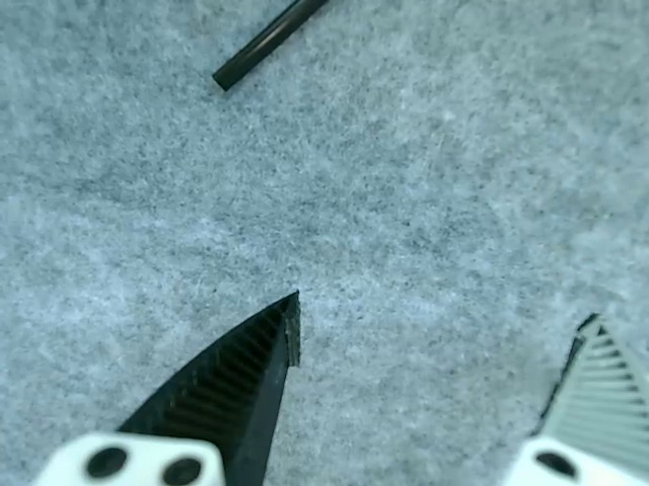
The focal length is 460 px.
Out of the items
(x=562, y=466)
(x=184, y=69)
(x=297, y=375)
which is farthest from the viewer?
(x=297, y=375)

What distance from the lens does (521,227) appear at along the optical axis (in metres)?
0.123

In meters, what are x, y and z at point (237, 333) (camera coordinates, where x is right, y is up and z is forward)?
(-0.020, -0.021, 0.105)

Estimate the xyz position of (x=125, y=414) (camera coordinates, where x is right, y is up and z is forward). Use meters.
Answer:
(-0.060, -0.051, 0.138)

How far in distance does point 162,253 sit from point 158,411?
5.3cm

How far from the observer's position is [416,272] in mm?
126

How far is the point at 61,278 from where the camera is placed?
0.127 meters

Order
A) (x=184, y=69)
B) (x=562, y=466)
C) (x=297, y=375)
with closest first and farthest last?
(x=562, y=466) < (x=184, y=69) < (x=297, y=375)

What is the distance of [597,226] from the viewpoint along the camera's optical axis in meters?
0.123

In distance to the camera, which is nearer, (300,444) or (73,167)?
(73,167)

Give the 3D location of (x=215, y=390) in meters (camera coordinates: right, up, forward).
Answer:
(-0.021, -0.029, 0.090)

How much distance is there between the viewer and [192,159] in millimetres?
119

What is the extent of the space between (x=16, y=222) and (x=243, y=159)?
0.064 metres

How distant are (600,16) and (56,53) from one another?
0.133 metres

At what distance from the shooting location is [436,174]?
120mm

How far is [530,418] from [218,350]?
9.6cm

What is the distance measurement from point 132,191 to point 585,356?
115 millimetres

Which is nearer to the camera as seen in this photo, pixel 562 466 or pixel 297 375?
pixel 562 466

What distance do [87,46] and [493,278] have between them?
0.120 m

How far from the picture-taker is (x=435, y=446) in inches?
5.49

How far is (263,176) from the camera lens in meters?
0.120

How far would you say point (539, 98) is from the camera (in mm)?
115

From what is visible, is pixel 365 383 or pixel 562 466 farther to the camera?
pixel 365 383
